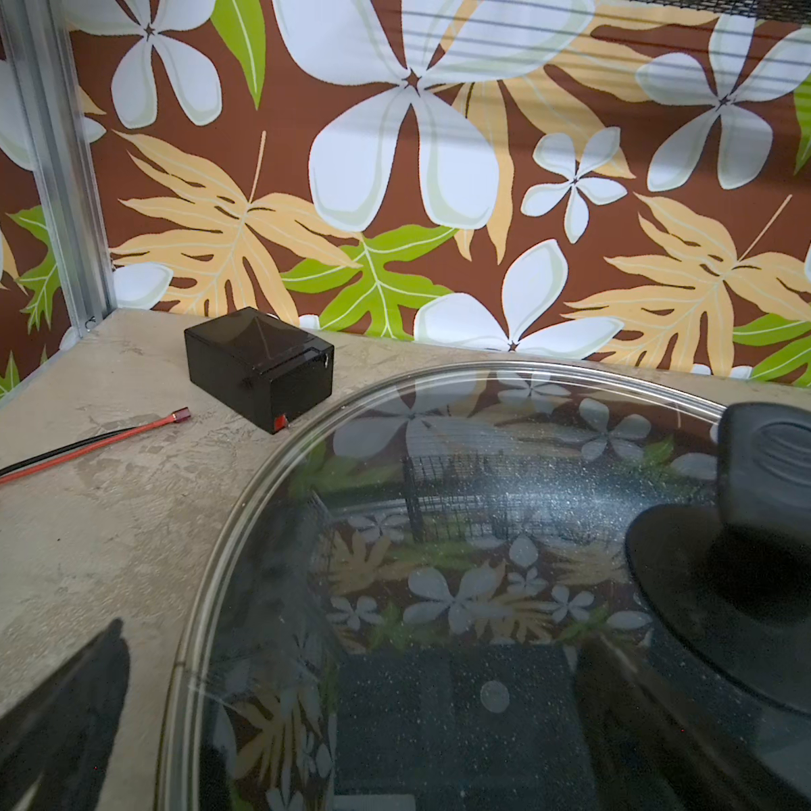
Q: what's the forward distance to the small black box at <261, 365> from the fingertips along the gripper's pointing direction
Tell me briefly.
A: 237 mm from the fingertips.
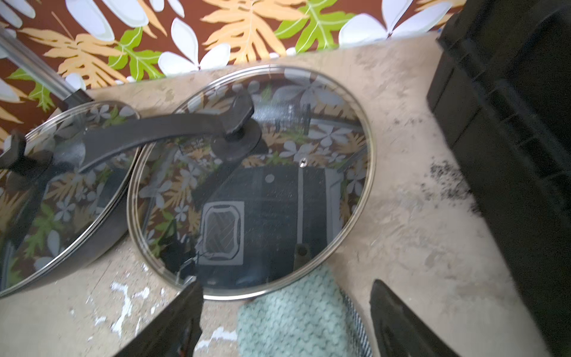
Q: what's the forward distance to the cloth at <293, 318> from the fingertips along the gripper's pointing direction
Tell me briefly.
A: 63 mm from the fingertips.
